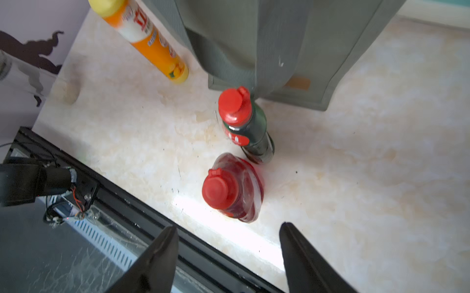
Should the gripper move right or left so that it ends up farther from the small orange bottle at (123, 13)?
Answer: right
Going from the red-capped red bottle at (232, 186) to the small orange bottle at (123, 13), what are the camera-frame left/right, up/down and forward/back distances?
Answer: left: 155 millimeters, then up: 206 millimeters, then forward: 102 millimeters
